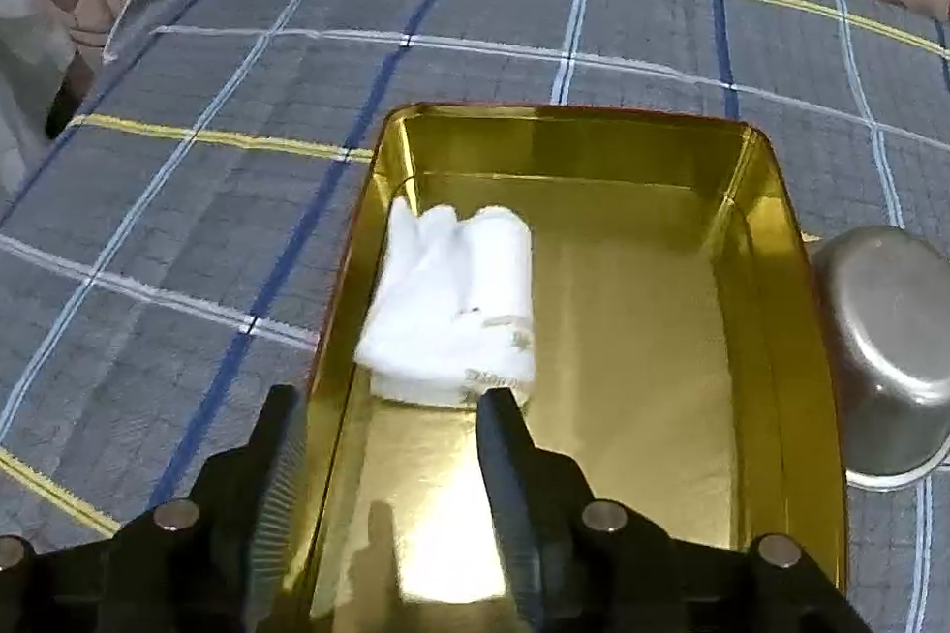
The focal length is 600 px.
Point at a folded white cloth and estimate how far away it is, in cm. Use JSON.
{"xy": [458, 316], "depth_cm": 21.2}
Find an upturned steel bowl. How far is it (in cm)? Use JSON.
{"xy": [894, 349], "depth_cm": 16.0}
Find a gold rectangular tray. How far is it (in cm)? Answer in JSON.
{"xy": [782, 311], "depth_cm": 19.3}
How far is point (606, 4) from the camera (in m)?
0.368
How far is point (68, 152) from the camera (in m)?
0.357
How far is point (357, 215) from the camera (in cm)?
22.4
